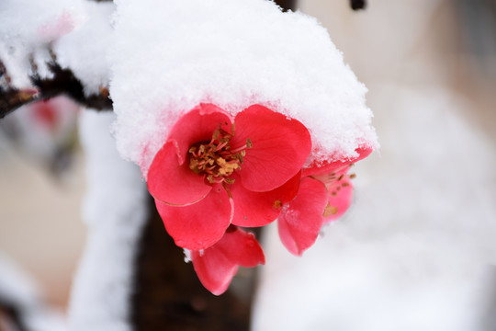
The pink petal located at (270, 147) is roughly 19 mm across.
